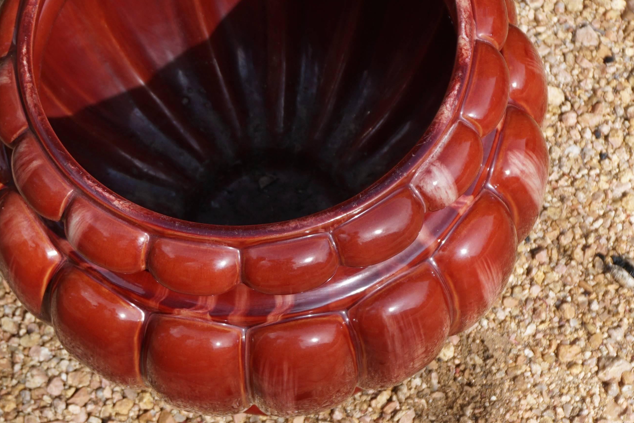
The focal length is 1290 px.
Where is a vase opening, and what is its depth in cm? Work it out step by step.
Location: (246, 57)
Edge pixels: (37, 87), (456, 35)
Apparent size = sqrt((456 - 37)**2 + (87 - 35)**2) = 422 px
Physical size ~ 24.8 cm
Depth = focal length * physical size / apparent size = 1290 * 24.8 / 422 = 75.8 cm
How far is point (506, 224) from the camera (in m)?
0.628
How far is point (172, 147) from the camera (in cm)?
78.3
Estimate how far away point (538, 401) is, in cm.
78.1
